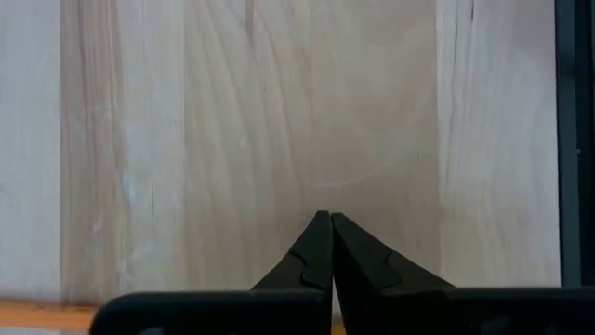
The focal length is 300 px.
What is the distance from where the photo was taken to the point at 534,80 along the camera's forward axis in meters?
0.10

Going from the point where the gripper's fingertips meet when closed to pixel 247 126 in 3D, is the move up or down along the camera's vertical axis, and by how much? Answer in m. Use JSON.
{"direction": "up", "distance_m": 0.034}

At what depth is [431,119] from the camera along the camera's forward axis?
0.10 m

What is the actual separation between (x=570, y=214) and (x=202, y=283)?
5.05 inches

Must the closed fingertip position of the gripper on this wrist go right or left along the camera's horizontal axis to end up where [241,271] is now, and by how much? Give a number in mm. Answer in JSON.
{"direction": "left", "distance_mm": 31}

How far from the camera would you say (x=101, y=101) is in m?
0.10

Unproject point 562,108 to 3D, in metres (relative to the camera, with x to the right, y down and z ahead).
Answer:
(0.088, -0.021, 0.099)

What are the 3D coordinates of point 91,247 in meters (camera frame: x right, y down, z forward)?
(-0.074, 0.027, 0.106)

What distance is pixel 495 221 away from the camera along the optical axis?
10.2cm

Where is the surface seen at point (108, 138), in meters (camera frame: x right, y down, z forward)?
(-0.067, -0.011, 0.104)

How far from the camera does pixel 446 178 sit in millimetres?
102

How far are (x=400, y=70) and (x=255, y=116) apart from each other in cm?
5.2

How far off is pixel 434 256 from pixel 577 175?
54mm

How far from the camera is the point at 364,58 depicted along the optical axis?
0.10m

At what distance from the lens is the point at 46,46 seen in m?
0.10

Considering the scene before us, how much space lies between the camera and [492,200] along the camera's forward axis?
102 millimetres

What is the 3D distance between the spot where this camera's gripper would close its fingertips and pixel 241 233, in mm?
31

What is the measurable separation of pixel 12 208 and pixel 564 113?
0.19m

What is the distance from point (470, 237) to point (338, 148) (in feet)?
0.18

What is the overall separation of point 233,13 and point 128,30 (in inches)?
1.45

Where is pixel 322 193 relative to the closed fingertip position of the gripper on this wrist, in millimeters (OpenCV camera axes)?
(-3, -11, -6)

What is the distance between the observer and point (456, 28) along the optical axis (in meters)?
0.10
